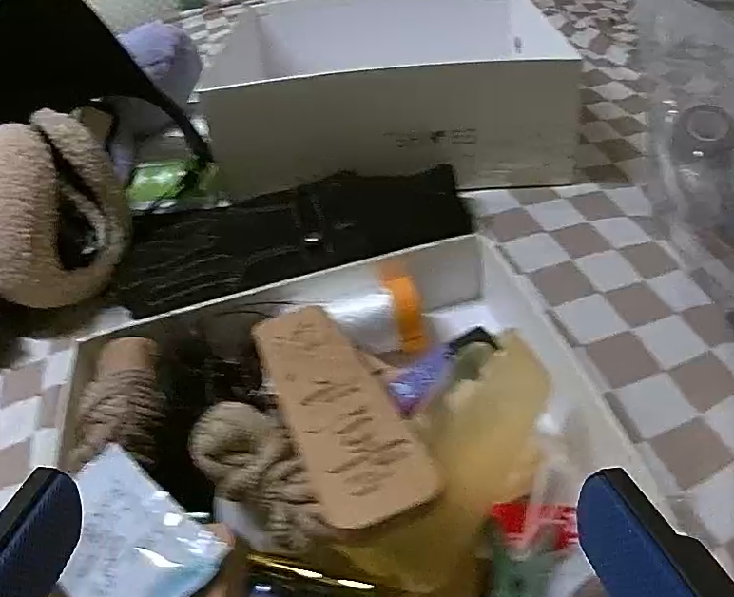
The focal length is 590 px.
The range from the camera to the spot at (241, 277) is 404 mm.
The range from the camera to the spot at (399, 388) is 289 mm.
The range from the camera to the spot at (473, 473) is 220 mm.
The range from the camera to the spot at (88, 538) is 215 mm.
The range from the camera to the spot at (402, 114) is 438 mm.
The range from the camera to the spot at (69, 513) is 97 mm.
